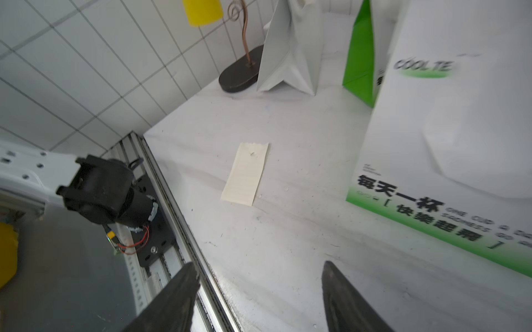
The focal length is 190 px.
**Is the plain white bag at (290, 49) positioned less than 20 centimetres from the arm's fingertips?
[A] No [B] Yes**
A

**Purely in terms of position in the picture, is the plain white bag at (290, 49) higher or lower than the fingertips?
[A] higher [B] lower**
A

